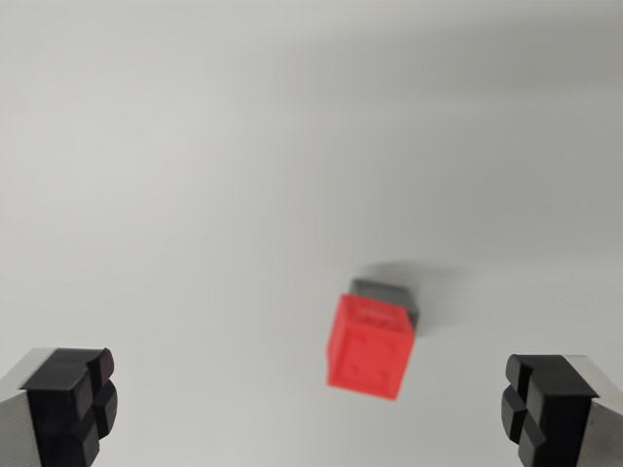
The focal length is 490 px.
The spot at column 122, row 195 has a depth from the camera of 0.431 m.
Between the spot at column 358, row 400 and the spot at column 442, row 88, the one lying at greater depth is the spot at column 358, row 400.
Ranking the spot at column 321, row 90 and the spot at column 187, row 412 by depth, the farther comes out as the spot at column 187, row 412.
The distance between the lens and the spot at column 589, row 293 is 0.469 m.
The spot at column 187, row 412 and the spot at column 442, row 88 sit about 0.390 m from each other.
